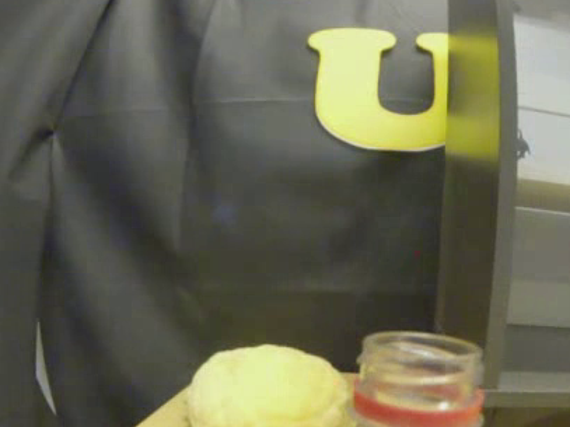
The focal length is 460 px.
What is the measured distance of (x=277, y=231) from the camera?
0.761 metres

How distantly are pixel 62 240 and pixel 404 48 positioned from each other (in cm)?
75.0

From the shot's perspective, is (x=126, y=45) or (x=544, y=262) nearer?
(x=544, y=262)

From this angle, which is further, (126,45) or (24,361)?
(126,45)

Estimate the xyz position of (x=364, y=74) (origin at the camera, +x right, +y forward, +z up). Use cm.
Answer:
(13.2, 80.0, 30.3)

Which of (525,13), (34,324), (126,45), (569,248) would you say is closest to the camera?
(569,248)

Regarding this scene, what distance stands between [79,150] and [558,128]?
84.2 cm

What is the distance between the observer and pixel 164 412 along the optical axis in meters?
0.527

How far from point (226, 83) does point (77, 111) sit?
1.021 ft

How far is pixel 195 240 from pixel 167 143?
0.704 ft

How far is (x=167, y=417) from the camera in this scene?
508 mm

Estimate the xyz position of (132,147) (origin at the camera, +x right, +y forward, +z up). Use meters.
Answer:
(-0.290, 0.816, 0.156)

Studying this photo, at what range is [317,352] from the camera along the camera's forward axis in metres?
0.739

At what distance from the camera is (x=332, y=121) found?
786 millimetres

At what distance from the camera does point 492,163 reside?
14.29 inches

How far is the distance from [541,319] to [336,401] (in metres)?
0.339

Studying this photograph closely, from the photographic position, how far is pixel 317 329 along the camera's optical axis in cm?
74.2

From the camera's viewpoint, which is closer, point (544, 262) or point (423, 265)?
point (544, 262)

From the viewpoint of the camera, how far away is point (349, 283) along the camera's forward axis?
73.7 centimetres

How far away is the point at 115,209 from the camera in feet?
2.650

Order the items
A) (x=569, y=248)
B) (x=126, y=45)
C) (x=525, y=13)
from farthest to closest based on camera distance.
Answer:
(x=126, y=45)
(x=525, y=13)
(x=569, y=248)

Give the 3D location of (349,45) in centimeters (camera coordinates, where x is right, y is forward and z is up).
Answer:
(10.4, 82.0, 38.2)

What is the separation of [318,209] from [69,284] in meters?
0.485
